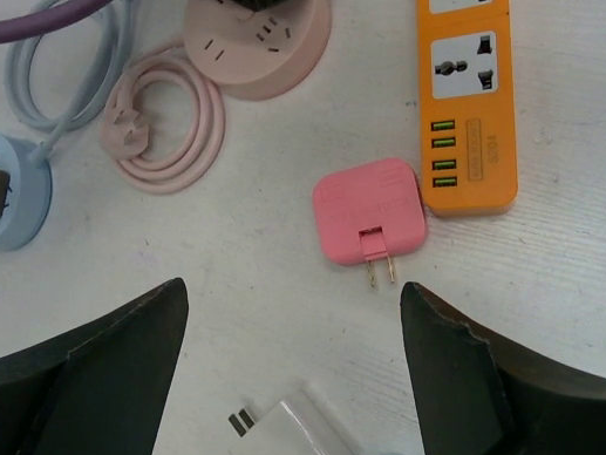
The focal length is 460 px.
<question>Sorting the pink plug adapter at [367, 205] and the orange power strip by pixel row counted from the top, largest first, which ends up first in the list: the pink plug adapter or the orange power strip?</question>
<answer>the pink plug adapter</answer>
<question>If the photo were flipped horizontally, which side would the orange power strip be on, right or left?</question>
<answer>left</answer>
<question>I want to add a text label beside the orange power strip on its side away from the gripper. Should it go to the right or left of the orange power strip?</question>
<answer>right</answer>
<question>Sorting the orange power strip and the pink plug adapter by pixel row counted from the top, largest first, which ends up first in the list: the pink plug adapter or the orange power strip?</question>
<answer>the pink plug adapter</answer>
